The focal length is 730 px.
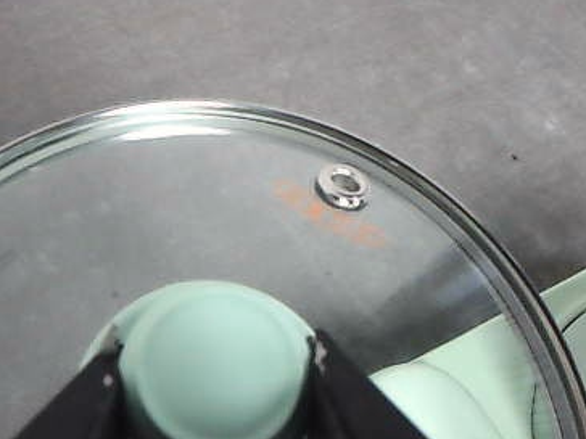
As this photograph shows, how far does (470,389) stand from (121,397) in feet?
0.721

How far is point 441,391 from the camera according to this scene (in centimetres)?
27.7

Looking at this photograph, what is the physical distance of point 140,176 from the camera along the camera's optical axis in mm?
170

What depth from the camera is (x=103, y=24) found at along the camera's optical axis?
1.543ft

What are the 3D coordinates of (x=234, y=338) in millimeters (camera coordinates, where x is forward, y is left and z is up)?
(109, 9, -18)

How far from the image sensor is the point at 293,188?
173 mm

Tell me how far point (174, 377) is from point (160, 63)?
0.386 metres

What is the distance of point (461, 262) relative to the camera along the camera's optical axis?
0.561 feet

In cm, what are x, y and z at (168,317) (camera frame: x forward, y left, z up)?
(10.9, 1.9, -1.5)

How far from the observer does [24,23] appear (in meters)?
0.460

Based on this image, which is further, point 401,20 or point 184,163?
point 401,20

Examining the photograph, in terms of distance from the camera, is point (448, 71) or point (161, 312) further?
point (448, 71)

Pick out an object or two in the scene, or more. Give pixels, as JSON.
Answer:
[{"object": "glass lid", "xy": [12, 280]}]

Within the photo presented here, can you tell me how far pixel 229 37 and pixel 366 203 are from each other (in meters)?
0.339

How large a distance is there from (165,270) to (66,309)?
0.083ft

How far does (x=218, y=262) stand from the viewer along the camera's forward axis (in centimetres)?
17.4

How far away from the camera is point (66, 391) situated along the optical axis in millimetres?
98

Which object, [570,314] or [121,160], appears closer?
[121,160]
